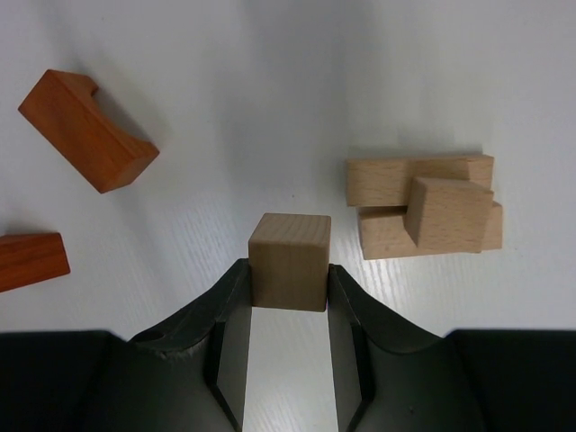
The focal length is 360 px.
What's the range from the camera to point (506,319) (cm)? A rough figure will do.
Point (506,319) sits about 22 centimeters away.

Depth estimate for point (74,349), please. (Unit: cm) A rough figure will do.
3 centimeters from the camera.

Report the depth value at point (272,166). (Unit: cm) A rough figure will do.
The depth is 20 centimeters.

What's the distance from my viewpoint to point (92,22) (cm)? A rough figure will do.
It's roughly 19 centimeters from the lens.

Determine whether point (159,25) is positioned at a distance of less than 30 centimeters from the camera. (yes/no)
Yes.

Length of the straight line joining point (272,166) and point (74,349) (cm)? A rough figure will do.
I'd say 18 centimeters.

